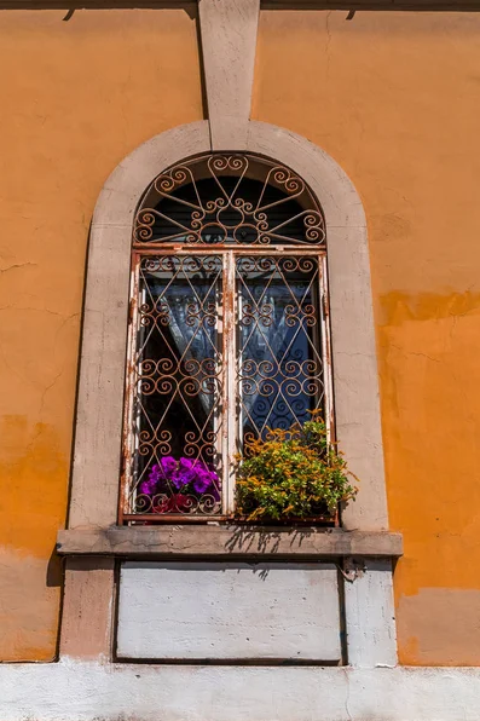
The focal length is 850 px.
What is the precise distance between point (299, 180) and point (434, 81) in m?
1.25

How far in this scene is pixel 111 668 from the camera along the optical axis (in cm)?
461

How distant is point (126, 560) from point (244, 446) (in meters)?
1.00

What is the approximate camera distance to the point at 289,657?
464 cm

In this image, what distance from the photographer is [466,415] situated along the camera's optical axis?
5.22 m

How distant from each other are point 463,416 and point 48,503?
2.57 metres

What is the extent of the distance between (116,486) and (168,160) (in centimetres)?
225

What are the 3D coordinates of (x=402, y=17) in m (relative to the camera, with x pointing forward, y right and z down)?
(6.13, 1.17, -2.48)

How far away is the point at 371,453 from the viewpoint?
5.06 meters

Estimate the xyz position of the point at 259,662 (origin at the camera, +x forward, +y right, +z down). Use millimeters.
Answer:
(4652, 106, 1658)

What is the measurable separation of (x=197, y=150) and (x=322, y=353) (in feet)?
5.41

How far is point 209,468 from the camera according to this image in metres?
5.16

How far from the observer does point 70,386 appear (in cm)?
525

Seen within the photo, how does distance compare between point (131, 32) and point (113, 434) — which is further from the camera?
point (131, 32)

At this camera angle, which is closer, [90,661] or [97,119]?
[90,661]

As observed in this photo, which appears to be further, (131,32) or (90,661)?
(131,32)

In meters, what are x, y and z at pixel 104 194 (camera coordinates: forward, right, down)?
(5.64, -0.90, -1.11)

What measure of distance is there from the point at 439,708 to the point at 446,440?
1.52 meters

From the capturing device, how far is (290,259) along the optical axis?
18.6 feet

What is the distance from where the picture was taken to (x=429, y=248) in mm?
5563

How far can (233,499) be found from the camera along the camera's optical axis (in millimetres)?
5055
